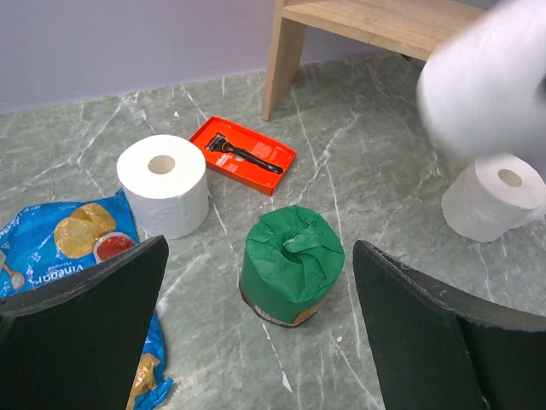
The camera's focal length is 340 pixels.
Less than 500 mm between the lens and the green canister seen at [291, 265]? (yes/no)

Yes

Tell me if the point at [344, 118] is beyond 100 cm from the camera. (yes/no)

No

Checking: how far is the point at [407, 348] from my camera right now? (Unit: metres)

0.090 m

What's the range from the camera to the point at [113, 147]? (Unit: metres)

0.572 m

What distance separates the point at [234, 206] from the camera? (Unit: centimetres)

53.1 cm

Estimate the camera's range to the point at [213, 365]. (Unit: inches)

15.7 in

